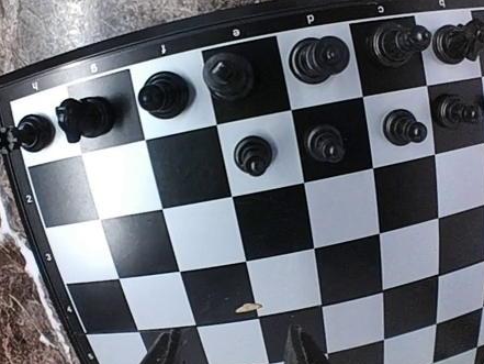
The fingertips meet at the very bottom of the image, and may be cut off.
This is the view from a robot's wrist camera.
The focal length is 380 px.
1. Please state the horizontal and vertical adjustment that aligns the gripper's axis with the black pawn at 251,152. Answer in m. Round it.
right by 0.01 / up by 0.03
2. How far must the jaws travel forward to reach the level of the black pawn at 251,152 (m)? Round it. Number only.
0.07
